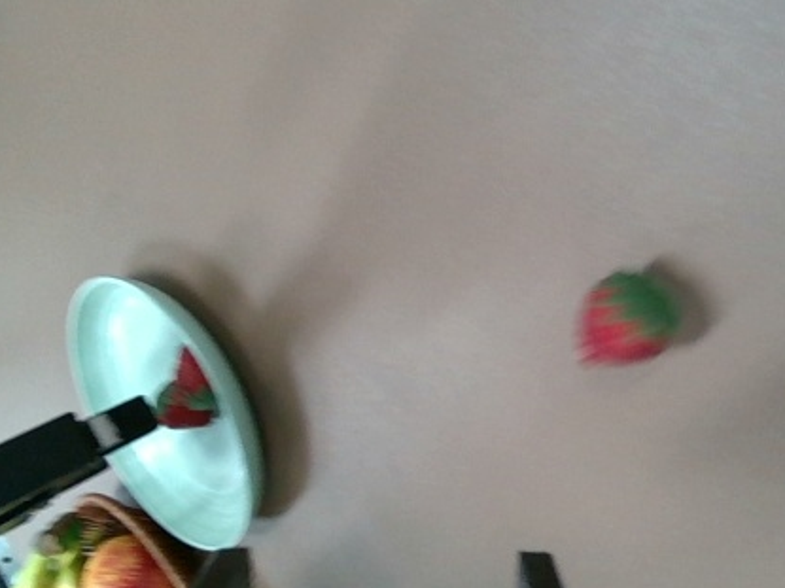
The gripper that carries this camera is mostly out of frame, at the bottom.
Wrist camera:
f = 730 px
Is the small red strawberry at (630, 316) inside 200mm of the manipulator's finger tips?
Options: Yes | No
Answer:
Yes
